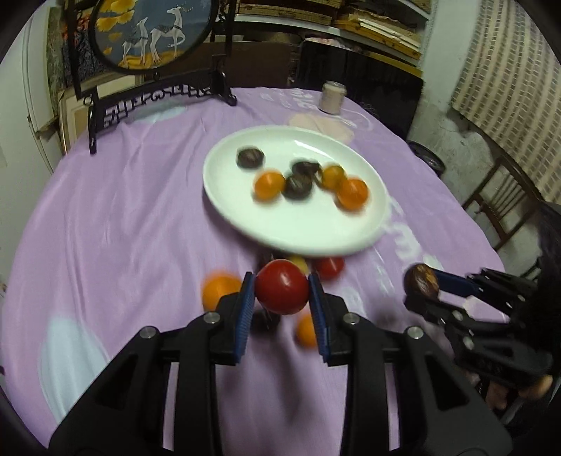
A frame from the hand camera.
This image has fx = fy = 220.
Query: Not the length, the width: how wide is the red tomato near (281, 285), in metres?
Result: Roughly 0.028 m.
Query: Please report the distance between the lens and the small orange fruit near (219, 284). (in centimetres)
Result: Roughly 16.6 cm.
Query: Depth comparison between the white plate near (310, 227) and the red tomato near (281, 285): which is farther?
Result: My answer is the white plate.
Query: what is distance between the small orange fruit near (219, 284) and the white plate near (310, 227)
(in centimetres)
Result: ~13.1 cm
